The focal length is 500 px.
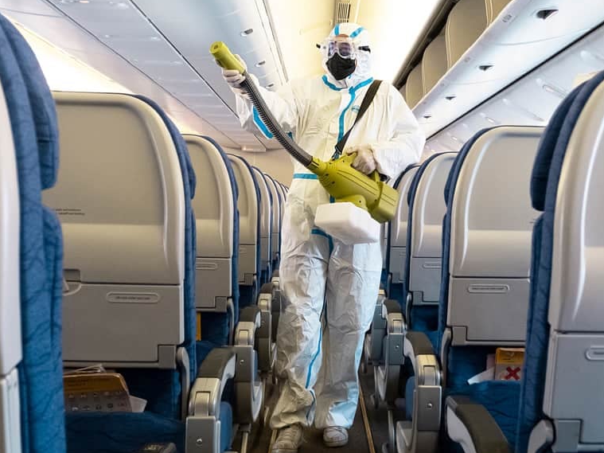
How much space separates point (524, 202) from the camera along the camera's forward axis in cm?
211

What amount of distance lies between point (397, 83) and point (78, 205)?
11.0 meters

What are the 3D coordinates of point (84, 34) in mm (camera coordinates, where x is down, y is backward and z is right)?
(-2029, -5393, -2288)

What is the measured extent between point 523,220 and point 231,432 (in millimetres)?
1652

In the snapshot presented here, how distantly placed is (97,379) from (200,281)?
95 cm

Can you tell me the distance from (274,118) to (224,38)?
3.29m

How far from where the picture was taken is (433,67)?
25.0ft

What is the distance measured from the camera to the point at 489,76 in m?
5.56

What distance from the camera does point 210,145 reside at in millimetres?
2437

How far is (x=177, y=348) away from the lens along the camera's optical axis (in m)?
1.76

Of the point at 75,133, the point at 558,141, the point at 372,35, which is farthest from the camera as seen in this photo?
the point at 372,35

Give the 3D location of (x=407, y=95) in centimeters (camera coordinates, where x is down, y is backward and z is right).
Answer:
(-274, -1037, 220)

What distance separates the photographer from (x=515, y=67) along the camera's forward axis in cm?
509

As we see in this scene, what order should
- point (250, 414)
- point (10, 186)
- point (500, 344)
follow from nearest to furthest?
point (10, 186) → point (500, 344) → point (250, 414)

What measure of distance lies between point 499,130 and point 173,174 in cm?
131

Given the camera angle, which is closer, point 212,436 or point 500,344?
point 212,436

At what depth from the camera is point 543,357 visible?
1117mm

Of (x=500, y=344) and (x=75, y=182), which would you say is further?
(x=500, y=344)

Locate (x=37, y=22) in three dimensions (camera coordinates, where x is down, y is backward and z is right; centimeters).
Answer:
(-200, -503, -259)

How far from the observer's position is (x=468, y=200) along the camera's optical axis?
2.06m

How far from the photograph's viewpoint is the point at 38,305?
823 millimetres

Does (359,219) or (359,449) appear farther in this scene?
(359,449)

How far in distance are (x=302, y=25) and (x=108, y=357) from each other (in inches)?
241
